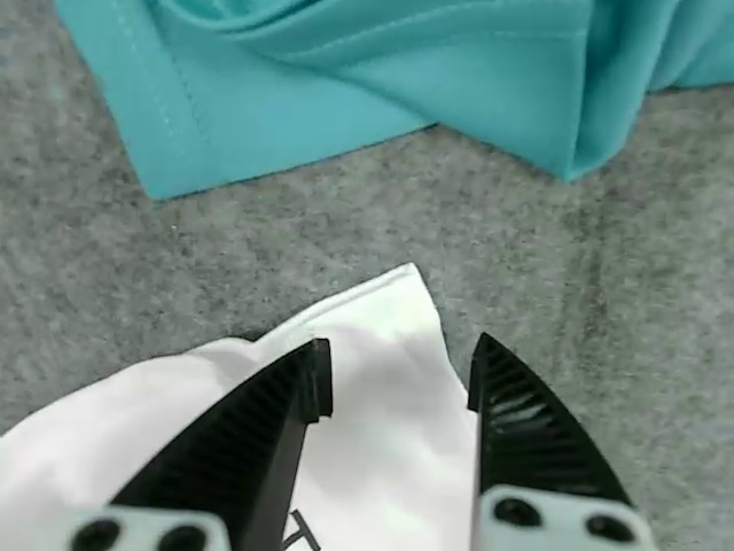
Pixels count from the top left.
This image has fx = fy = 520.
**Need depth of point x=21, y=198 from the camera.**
121mm

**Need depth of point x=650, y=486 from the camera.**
161mm

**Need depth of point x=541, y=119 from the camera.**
98mm

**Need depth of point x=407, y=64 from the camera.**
96mm

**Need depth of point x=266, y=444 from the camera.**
94mm

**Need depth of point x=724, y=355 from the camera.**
137mm

